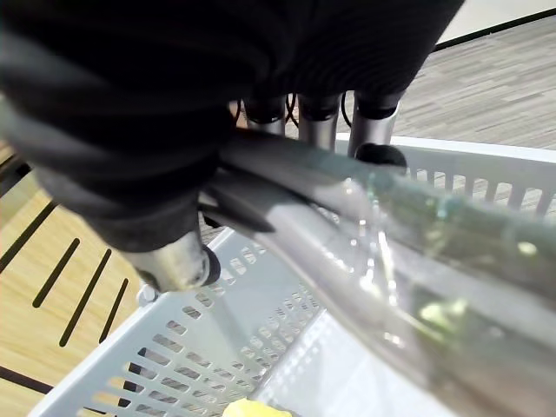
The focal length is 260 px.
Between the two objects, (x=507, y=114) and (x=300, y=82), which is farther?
(x=507, y=114)

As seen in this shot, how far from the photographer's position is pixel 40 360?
524 millimetres

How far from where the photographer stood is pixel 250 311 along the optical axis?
246mm

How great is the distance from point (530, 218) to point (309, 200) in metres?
0.055

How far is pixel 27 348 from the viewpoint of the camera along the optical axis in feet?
1.669

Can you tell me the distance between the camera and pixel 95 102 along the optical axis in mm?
45

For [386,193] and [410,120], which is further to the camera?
[410,120]

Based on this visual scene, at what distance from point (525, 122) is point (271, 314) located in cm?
132.2

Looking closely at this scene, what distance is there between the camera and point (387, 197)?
0.235ft

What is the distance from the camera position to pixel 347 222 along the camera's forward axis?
0.248 feet

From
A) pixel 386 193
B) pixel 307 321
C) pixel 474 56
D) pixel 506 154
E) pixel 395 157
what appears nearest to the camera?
pixel 386 193

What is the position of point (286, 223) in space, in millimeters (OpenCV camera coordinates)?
(4, 2, 78)

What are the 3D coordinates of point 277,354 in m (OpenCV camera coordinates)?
(0.007, 0.149, 0.288)

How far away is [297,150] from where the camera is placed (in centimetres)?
7.9

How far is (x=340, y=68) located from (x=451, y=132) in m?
1.297

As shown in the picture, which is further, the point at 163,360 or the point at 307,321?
the point at 307,321

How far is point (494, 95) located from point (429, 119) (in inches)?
11.85

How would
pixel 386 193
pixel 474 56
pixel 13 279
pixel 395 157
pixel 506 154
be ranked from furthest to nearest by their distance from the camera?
pixel 474 56, pixel 13 279, pixel 506 154, pixel 395 157, pixel 386 193

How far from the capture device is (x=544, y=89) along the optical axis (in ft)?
3.602

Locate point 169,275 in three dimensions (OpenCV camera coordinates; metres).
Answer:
(-0.034, 0.019, 0.088)

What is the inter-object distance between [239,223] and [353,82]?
5.7cm

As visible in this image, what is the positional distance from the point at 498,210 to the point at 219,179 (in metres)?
0.080

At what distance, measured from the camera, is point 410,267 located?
66 mm
